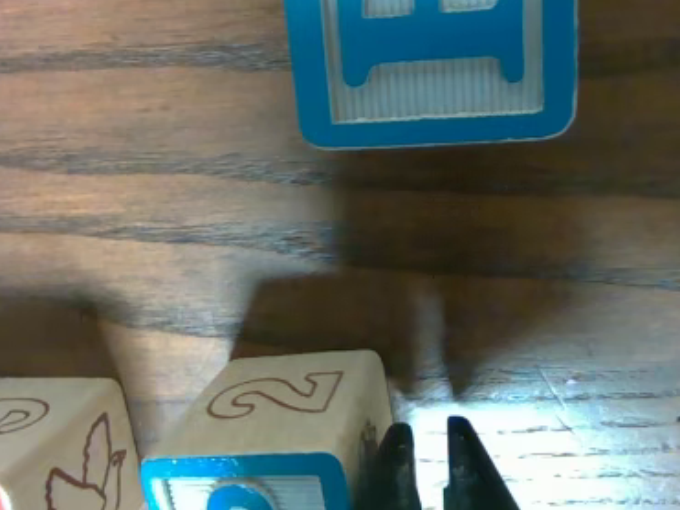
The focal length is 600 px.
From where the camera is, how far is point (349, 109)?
0.213 feet

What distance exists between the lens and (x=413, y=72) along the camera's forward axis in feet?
0.203

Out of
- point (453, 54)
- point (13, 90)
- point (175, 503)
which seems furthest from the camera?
point (13, 90)

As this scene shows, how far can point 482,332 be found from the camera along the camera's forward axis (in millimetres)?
100

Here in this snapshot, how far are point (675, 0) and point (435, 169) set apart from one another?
0.042m

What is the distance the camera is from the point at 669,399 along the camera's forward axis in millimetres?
96

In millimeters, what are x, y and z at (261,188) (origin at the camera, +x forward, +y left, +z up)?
(102, 13, 11)

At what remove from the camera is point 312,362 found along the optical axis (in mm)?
105

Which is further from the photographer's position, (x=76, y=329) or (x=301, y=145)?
(x=76, y=329)

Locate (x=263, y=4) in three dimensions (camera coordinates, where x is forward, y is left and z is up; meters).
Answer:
(0.093, 0.012, 0.039)

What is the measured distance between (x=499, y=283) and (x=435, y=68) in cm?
4.6

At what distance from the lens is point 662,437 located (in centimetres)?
9.8

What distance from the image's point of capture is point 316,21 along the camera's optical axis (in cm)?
6.2

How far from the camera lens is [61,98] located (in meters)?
0.106

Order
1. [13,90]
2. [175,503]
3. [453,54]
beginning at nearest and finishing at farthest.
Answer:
[453,54] → [175,503] → [13,90]

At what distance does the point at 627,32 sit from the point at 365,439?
72 mm

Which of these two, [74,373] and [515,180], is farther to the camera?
[74,373]

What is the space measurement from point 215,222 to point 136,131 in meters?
0.020

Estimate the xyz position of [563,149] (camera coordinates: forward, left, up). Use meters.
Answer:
(0.089, -0.035, 0.016)

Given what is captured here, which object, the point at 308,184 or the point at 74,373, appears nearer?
the point at 308,184

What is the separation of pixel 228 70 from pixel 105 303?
0.161 ft

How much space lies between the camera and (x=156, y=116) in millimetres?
103

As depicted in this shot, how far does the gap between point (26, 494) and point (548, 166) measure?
9.4 cm
